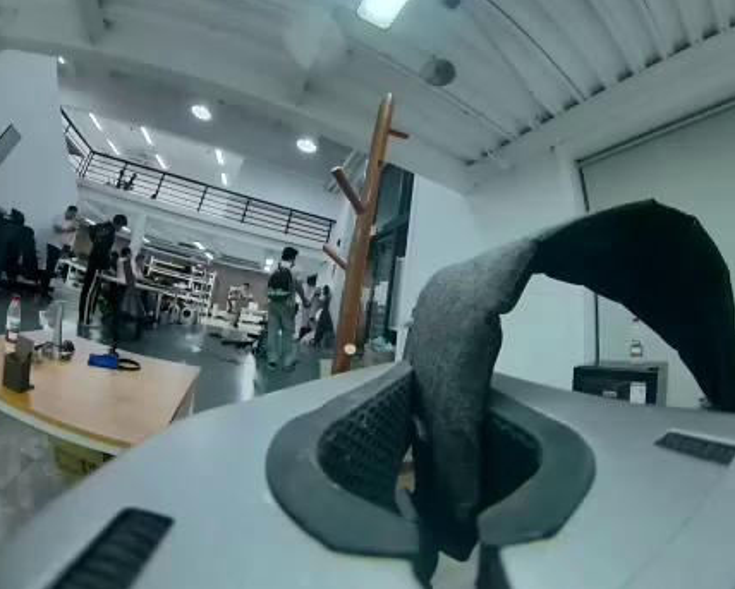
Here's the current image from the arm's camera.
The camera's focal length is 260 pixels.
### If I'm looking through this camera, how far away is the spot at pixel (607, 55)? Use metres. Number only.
0.75

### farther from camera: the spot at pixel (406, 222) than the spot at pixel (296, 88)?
yes

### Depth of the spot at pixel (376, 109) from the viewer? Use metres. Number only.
1.83

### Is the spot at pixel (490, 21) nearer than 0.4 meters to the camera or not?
no

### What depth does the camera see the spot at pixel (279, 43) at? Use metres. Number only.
1.29

